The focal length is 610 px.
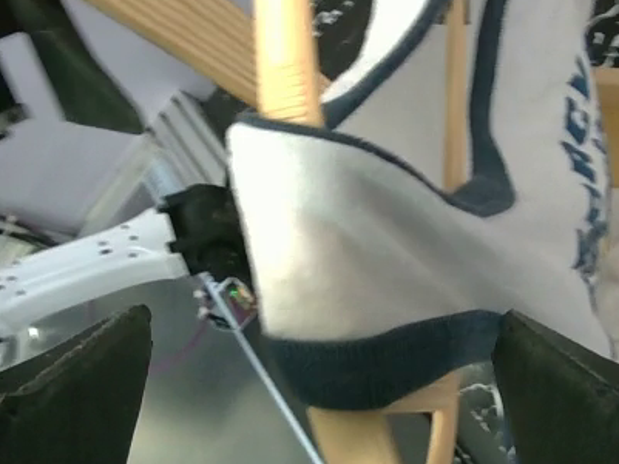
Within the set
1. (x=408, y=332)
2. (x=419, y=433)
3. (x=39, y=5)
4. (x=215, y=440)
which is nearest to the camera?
(x=408, y=332)

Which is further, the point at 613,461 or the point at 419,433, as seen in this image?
the point at 419,433

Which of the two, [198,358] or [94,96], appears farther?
[198,358]

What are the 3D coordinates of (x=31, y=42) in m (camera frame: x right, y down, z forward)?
(-0.141, -0.096, 0.309)

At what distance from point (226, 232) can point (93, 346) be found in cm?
49.0

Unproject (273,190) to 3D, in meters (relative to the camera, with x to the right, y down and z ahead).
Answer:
(-0.007, -0.009, 0.126)

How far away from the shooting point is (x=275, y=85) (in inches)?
4.89

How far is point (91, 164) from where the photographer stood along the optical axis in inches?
35.24

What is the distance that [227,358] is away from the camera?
723 millimetres

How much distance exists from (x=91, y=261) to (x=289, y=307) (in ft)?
1.616

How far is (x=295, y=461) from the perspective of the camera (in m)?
0.639

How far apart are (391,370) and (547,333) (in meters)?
0.038

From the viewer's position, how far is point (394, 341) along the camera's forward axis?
0.457 ft

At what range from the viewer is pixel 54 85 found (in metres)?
0.320

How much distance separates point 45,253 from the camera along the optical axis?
0.586m

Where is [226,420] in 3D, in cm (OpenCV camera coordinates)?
(-9.7, 22.0, 70.3)

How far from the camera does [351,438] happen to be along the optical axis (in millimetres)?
148

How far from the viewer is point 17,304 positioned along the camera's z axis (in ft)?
1.849

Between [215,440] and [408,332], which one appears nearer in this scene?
[408,332]

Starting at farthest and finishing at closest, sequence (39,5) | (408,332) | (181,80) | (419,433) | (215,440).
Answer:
(181,80)
(215,440)
(419,433)
(39,5)
(408,332)

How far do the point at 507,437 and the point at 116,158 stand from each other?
2.201 ft

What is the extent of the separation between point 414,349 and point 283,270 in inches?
1.50

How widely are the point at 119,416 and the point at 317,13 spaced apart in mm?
720
